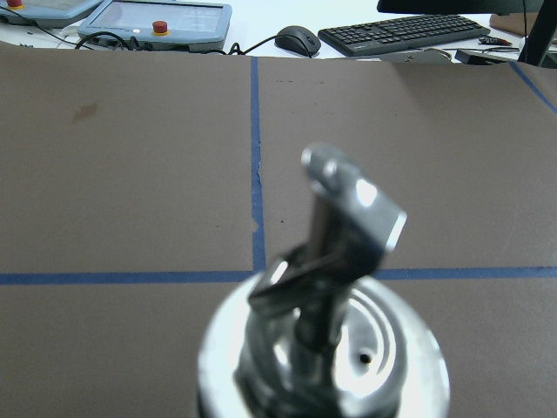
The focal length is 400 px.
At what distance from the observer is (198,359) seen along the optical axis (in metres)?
0.252

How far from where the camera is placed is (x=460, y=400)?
0.245 meters

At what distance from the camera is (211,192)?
36.9 centimetres

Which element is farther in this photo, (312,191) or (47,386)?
(312,191)

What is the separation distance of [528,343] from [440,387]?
0.395ft

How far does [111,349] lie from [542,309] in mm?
305

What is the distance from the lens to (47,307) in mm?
271

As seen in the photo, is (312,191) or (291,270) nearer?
(291,270)

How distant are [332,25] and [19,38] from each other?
70.1 cm

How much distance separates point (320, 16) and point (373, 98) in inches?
24.88

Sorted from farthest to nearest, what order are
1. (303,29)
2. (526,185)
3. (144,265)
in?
(303,29) → (526,185) → (144,265)

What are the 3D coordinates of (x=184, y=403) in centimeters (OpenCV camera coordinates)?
(-5.5, 11.3, 23.2)

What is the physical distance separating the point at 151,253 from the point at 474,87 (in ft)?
1.646

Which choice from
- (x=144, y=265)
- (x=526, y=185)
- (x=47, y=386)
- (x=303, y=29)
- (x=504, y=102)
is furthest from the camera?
(x=303, y=29)

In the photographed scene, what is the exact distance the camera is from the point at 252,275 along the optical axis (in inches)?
11.90

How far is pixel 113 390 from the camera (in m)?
0.234

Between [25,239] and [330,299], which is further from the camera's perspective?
[25,239]

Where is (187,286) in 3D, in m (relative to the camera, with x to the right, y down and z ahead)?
(-0.067, 0.057, 0.292)

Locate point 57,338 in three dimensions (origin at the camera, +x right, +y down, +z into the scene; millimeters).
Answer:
(-141, 83, 256)

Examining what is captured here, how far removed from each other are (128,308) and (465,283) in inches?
9.84

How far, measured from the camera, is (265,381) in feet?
0.563

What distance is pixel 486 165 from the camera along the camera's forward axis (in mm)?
431

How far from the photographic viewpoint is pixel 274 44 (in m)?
0.891
